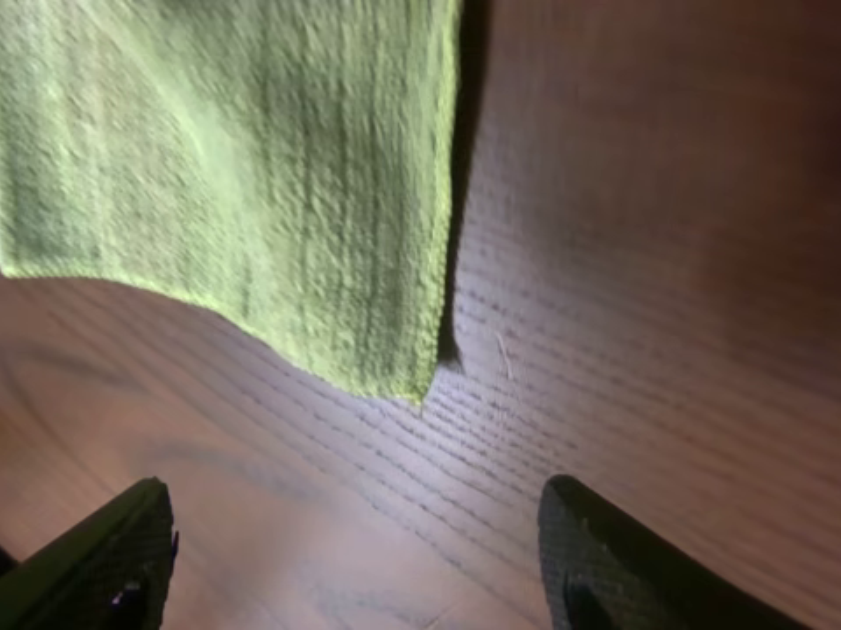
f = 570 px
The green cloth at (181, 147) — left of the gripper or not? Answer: Yep.
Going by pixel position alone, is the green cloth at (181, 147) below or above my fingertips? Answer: Above.
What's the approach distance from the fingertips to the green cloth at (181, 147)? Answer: 10.2 cm.
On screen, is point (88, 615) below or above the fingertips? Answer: Below.
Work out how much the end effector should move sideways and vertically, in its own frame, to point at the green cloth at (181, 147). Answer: 5.1 cm to the left and 4.6 cm up.
